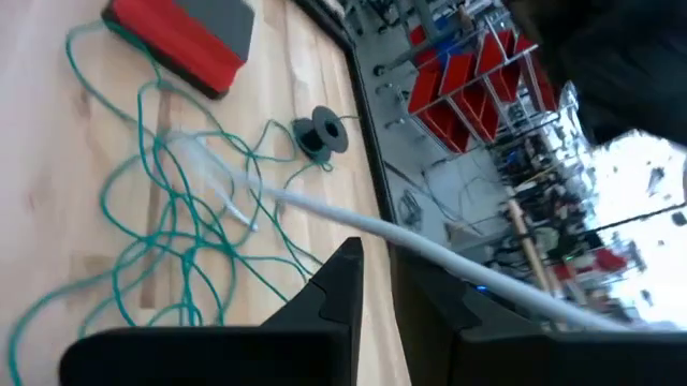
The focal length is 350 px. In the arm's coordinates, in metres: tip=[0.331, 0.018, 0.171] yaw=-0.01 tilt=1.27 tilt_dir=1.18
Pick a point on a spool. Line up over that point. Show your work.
Spool: pixel (320, 134)
Where the gripper would land: (118, 359)
Error right in the image: about 0.108 m
Error up in the image: about 0.279 m
Image right, in the arm's axes = (cos(yaw), sin(yaw)) = (cos(-0.01), sin(-0.01)) = (1.000, -0.010)
Image up, in the arm's axes = (-sin(yaw), cos(yaw)) = (0.010, 1.000)
Move = error right * image right + error up * image up = 0.108 * (1.000, -0.010) + 0.279 * (0.010, 1.000) = (0.111, 0.278) m
Target = tip + move = (0.331, 0.018) + (0.111, 0.278) = (0.442, 0.296) m
Length of the move = sqrt(0.111^2 + 0.278^2) = 0.299 m
Lined up before the move (within 0.02 m)? 0.299 >= 0.02, so no
